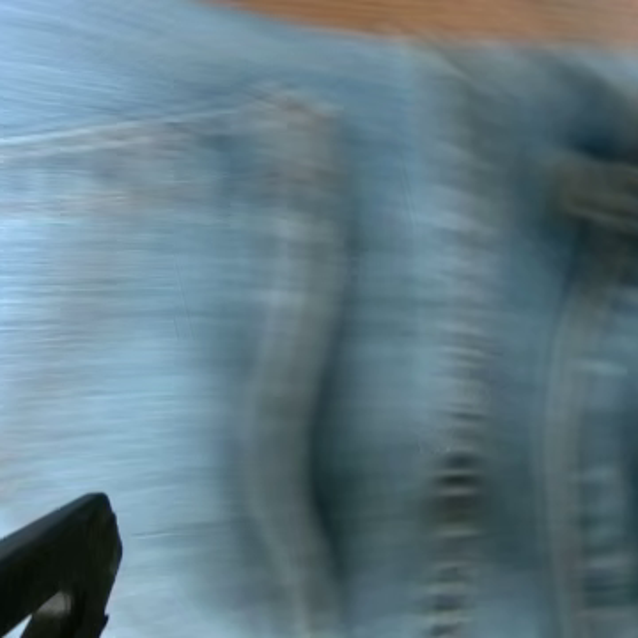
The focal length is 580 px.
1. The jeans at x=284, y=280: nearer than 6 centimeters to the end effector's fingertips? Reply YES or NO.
NO
